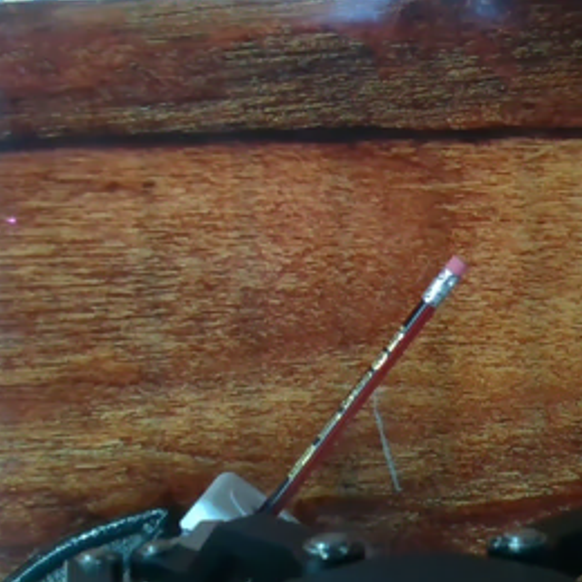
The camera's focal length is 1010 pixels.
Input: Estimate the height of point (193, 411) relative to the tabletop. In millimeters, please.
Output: 0 mm
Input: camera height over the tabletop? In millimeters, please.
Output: 421 mm
